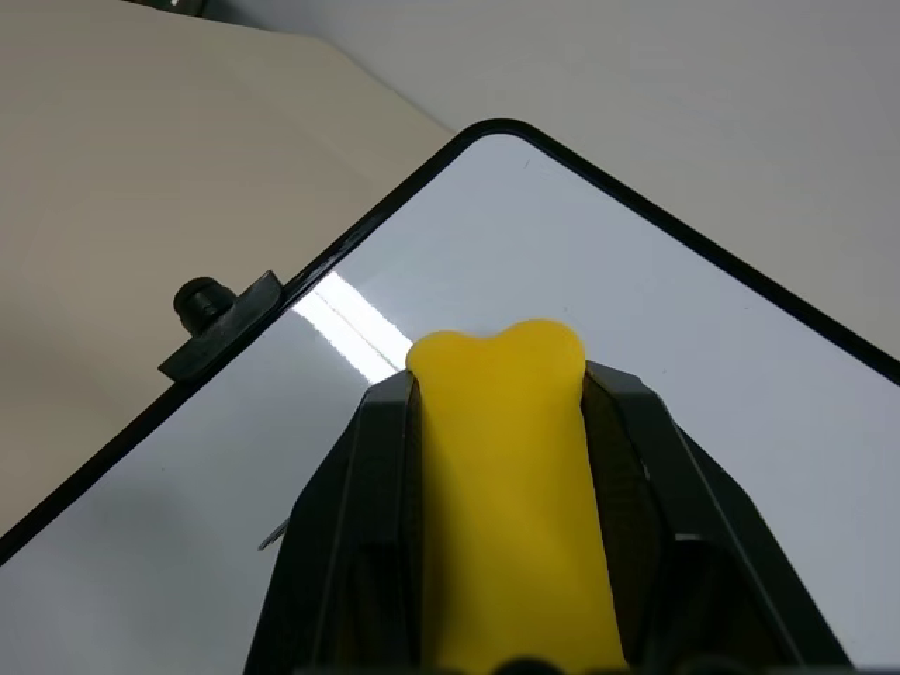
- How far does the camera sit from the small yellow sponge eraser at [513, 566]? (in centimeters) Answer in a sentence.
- The camera sees the small yellow sponge eraser at [513, 566] at a depth of 8.4 centimeters.
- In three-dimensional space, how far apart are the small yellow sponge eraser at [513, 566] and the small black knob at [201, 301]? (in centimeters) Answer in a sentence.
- The direct distance between the small yellow sponge eraser at [513, 566] and the small black knob at [201, 301] works out to 9.0 centimeters.
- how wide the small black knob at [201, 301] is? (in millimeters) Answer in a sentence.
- The true width of the small black knob at [201, 301] is 12 millimeters.
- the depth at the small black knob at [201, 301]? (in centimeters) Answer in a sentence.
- From the lens, the small black knob at [201, 301] is about 12.7 centimeters away.
